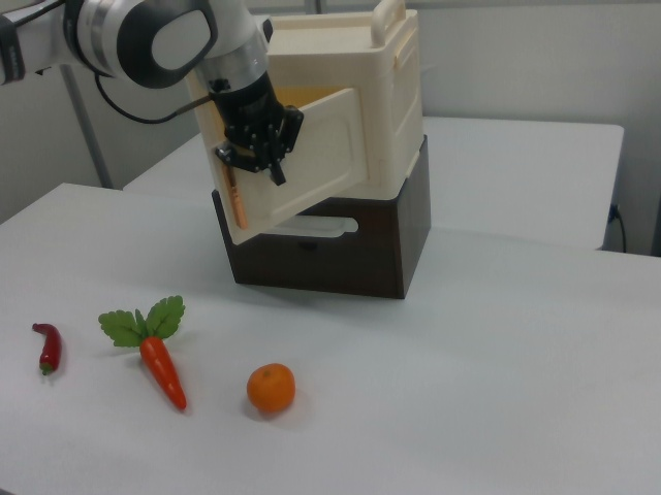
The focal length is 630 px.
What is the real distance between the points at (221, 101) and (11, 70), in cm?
22.6
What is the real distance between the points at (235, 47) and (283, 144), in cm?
18.1
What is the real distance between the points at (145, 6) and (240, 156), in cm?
26.3
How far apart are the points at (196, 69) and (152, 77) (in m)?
0.102
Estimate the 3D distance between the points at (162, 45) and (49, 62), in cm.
14.2
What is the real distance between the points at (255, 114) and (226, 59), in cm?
8.6
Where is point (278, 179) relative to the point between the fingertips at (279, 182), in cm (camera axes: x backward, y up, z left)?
1.7, 0.1, 0.0
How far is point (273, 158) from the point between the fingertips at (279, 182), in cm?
4.8
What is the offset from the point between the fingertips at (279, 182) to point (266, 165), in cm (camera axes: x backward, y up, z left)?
4.3, 1.8, 1.3
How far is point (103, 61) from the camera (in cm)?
63.6
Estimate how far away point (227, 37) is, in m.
0.686
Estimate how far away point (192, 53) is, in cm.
63.9
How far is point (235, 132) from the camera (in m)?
0.795
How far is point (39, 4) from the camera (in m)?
0.657
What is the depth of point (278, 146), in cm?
83.6
